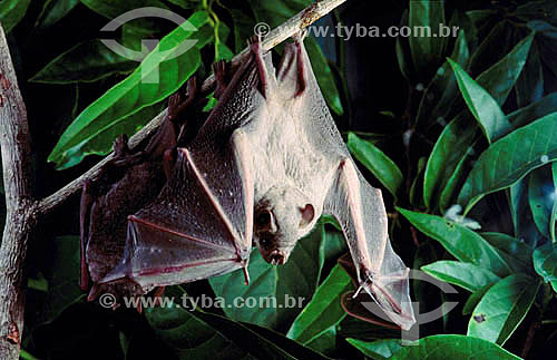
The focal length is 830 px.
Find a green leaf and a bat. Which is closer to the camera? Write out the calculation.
Green leaf: pixel (133, 93), depth ~ 39.6 cm
Bat: pixel (262, 188), depth ~ 32.5 cm
Depths: 32.5 < 39.6
Answer: bat
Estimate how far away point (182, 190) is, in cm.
32.6
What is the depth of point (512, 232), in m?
0.49
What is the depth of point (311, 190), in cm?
33.3
